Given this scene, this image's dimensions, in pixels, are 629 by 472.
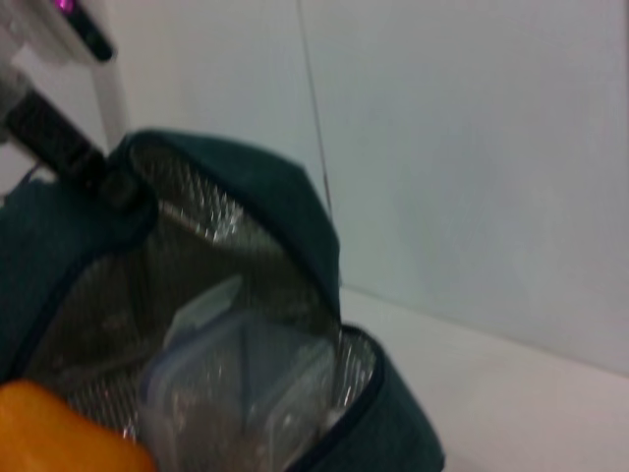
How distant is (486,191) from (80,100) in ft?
3.52

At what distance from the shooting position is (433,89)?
542 millimetres

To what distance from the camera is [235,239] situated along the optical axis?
0.34 meters

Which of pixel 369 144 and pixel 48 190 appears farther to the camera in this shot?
pixel 369 144

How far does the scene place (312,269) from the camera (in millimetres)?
308

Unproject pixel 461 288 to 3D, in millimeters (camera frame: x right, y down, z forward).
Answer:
(143, 52, 606)

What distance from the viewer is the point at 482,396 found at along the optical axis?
51.3 cm

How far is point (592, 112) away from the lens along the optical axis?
1.418 ft

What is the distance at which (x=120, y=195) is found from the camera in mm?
316

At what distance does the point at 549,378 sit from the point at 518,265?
100mm

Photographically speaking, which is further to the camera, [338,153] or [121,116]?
[121,116]

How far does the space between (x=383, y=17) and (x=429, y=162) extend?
5.65 inches

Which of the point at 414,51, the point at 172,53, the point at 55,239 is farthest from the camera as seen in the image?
the point at 172,53

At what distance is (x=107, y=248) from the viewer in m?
0.31

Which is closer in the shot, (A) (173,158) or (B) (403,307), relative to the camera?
(A) (173,158)

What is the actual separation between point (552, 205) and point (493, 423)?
0.18m

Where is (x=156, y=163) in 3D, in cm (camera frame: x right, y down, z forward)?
(-8.7, -3.9, 31.7)

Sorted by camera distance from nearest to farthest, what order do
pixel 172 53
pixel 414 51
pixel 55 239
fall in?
pixel 55 239 < pixel 414 51 < pixel 172 53

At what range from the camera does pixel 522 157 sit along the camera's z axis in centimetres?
49.1

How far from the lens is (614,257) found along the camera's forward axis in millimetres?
455

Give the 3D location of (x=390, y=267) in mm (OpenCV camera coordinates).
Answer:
(82, 35, 696)

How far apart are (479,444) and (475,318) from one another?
17.3 centimetres

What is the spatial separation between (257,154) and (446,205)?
0.31m
